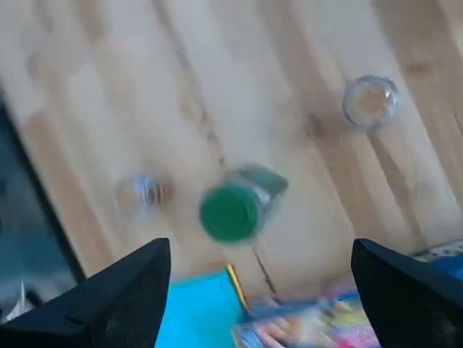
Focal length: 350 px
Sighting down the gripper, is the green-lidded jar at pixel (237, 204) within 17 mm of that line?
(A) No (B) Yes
A
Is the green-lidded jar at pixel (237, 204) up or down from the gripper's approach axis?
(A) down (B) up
A
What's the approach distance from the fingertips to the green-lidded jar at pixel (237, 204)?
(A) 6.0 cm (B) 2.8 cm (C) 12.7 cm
C
